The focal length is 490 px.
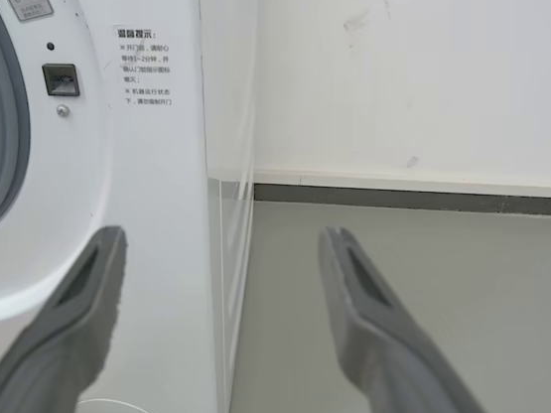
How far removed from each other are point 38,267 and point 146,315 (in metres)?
0.108

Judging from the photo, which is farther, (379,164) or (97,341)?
(379,164)

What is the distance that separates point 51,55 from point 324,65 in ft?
2.151

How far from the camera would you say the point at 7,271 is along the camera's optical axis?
0.422 meters

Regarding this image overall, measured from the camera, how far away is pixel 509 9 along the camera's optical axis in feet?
2.746

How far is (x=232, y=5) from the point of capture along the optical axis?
1.369ft

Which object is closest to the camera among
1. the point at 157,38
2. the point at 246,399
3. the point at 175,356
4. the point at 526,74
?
the point at 157,38

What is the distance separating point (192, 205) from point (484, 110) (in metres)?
0.744

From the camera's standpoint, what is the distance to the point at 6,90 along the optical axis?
1.046 ft

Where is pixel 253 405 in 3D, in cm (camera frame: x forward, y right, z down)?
(65.4, -3.0, 26.7)

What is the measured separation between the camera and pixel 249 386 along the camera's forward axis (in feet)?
2.231

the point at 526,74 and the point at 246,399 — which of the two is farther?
the point at 526,74

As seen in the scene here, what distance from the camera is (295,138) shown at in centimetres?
98.3

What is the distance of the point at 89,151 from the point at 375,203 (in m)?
0.776

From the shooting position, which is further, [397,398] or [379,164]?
[379,164]

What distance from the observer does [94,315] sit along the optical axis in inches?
3.23

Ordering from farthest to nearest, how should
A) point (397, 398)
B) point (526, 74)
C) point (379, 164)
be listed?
point (379, 164)
point (526, 74)
point (397, 398)

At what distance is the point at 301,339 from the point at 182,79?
547mm

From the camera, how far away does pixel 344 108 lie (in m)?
0.943

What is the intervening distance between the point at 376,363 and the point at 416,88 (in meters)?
0.892

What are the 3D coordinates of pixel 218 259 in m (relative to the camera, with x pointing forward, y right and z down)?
(0.422, -0.050, 0.046)

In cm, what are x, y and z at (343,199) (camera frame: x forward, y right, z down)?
(104.6, 13.6, -1.6)

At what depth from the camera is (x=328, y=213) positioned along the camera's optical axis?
1.026m
